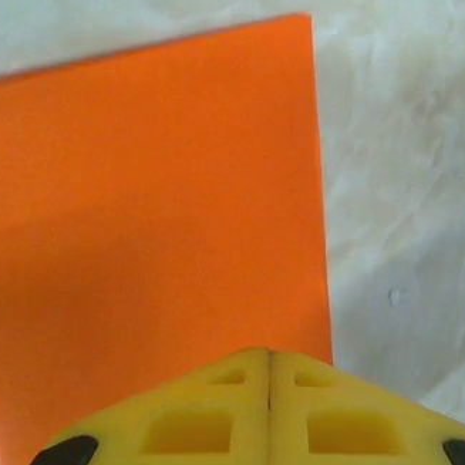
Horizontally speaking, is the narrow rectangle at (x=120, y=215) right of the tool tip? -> No
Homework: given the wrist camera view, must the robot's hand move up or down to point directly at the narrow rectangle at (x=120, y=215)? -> Up
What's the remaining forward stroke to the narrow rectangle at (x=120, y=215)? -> Approx. 3.0 cm
